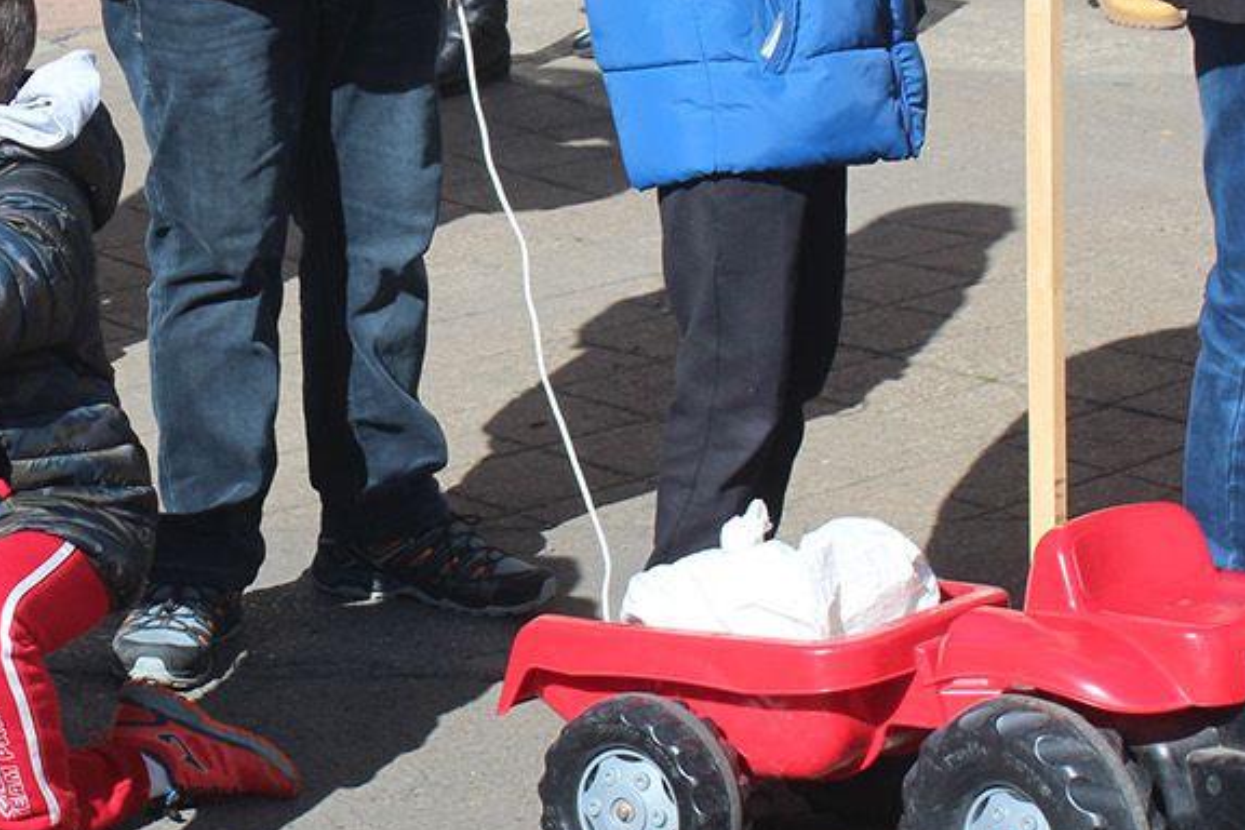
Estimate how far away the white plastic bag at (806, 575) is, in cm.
431.2
